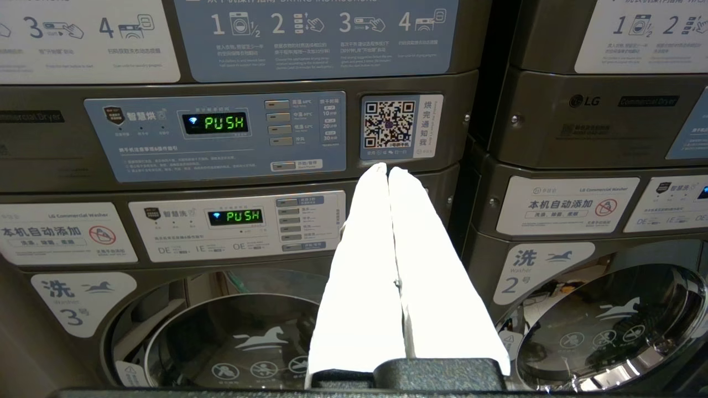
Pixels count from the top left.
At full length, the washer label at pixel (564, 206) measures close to 0.193 meters.
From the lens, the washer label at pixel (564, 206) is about 0.548 meters away.
